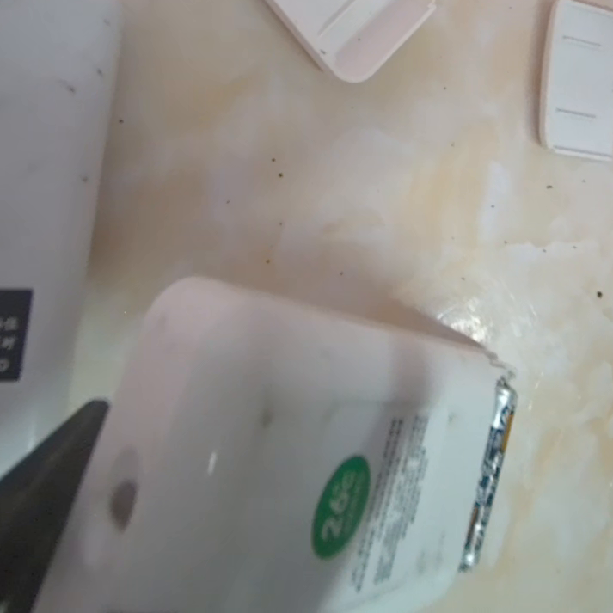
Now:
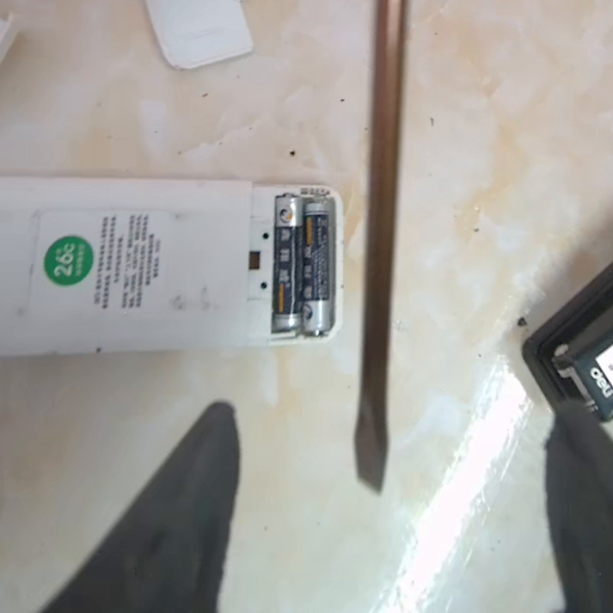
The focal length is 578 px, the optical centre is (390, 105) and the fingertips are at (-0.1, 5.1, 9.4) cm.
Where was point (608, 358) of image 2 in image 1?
out of view
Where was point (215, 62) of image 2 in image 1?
[574, 154]
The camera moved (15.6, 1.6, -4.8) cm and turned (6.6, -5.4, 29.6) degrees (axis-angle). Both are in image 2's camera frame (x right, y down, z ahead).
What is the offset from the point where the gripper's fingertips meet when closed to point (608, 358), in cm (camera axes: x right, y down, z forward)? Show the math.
In image 1: out of view, so can't triangulate
Estimated depth ≈ 20.2 cm
Right of the camera ≈ 7.6 cm
Down from the camera ≈ 8.3 cm
Offset = (right, down, depth) - fingertips = (7.6, 8.3, 20.2) - (-0.1, 5.1, 9.4) = (7.7, 3.2, 10.8) cm
Between the fingers? no
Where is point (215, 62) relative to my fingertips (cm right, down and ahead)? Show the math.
In image 1: (574, 154)
Lens distortion: small
Corrected for the turn = (574, 154) rotated by (-6.6, 5.4, -29.6) degrees = (653, 105)
Parallax in x = 653 - 215 = 438 px
Pixels from centre = 653 - 390 = 263 px
Depth = (focal length * move right - pixels from centre * move ahead) / parallax = (578 * 15.6 - 263 * (-4.8)) / 438 = (9016.8 - (-1262.4)) / 438 = 10279.2 / 438 = 23.5 cm
Right of the camera = (x - centre x) * depth / focal length = (215 - 390) * 23.5 / 578 = -7.1 cm
Down from the camera = (y - centre y) * depth / focal length = (62 - 105) * 23.5 / 578 = -1.7 cm
Offset = (right, down, depth) - fingertips = (-7.1, -1.7, 23.5) - (-0.1, 5.1, 9.4) = (-7.0, -6.8, 14.1) cm
Between the fingers? no
